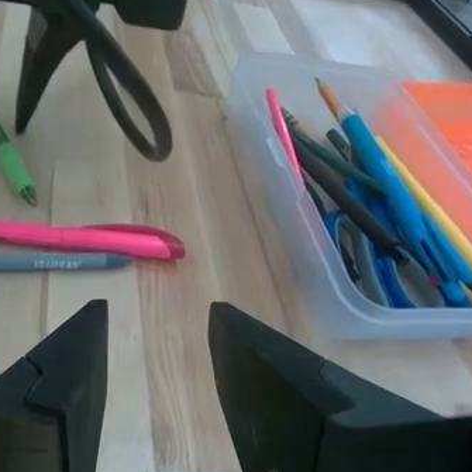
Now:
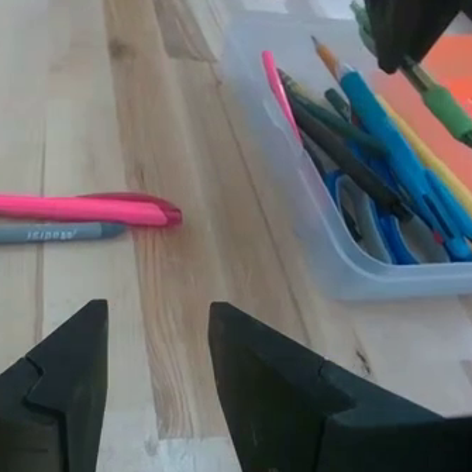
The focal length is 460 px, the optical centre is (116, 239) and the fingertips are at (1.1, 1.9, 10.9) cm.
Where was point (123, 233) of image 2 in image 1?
[128, 265]
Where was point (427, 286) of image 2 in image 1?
[422, 330]
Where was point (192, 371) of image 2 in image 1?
[190, 406]
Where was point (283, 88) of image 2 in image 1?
[286, 125]
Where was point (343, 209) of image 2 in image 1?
[341, 248]
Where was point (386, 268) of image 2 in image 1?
[382, 311]
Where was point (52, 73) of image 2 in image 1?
[63, 104]
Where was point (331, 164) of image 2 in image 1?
[332, 204]
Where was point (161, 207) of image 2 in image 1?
[165, 240]
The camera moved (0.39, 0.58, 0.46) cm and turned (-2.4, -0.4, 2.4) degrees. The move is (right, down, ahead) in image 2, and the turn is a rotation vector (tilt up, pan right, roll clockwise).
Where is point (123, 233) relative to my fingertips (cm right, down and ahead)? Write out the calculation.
In image 1: (128, 265)
Lens distortion: small
Corrected for the turn = (128, 265) rotated by (2.4, 0.4, -2.4) degrees = (132, 245)
Disparity in y = 245 - 233 = 12 px
Pixels from centre = 245 - 239 = 6 px
Depth = (focal length * move down - pixels from centre * move ahead) / disparity = (460 * 0.58 - 6 * 0.46) / 12 = (266.8 - 2.76) / 12 = 264.04 / 12 = 22.0 cm
Right of the camera = (x - centre x) * depth / focal length = (123 - 116) * 22.0 / 460 = 0.3 cm
Down from the camera = (y - centre y) * depth / focal length = (233 - 239) * 22.0 / 460 = -0.3 cm
From the fingertips = (right, down, depth) - fingertips = (0.3, -0.3, 22.0) - (1.1, 1.9, 10.9) = (-0.8, -2.2, 11.1) cm
Between the fingers? no
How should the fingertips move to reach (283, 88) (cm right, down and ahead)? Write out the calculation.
In image 1: (286, 125)
Lens distortion: small
Corrected for the turn = (286, 125) rotated by (2.4, 0.4, -2.4) degrees = (286, 97)
Disparity in y = 97 - 88 = 9 px, too small to triangulate
Estimated depth: about 31.3 cm
Right of the camera: about 11.5 cm
Down from the camera: about -10.4 cm
From the fingertips = (right, down, depth) - fingertips = (11.5, -10.4, 31.3) - (1.1, 1.9, 10.9) = (10.4, -12.3, 20.4) cm
Between the fingers? no
